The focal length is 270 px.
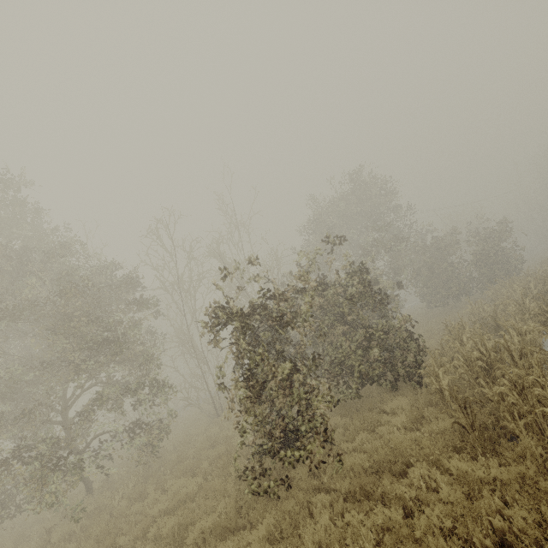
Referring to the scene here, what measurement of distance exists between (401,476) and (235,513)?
157 inches

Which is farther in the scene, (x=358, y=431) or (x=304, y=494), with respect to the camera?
(x=358, y=431)

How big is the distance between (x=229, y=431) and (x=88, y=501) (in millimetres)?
5917

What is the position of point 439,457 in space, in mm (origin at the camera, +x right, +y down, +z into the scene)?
(3319, 3679, 5488)

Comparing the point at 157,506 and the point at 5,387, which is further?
the point at 5,387

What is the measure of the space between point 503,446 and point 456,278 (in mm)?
19312

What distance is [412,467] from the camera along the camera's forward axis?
222 inches

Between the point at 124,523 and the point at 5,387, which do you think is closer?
the point at 124,523

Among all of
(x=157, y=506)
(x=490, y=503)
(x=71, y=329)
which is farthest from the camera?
(x=71, y=329)

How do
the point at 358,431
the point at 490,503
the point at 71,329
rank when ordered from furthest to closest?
the point at 71,329 > the point at 358,431 > the point at 490,503

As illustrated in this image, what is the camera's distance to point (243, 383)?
6.17 m

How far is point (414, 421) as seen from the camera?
7.33 m

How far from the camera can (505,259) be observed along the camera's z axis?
22422mm

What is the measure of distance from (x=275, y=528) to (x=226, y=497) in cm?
212

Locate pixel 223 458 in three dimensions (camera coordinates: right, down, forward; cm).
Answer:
(-175, 632, 939)

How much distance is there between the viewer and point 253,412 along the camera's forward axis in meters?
6.20

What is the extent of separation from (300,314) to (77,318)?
30.5 feet

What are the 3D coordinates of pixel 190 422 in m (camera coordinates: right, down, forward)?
(-5.86, 10.43, 19.23)

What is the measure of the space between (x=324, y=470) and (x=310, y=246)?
60.4 ft

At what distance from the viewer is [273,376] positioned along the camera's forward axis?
5.85 meters

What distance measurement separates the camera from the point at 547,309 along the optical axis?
946cm

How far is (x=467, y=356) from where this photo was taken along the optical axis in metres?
7.55

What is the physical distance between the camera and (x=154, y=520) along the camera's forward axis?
820cm
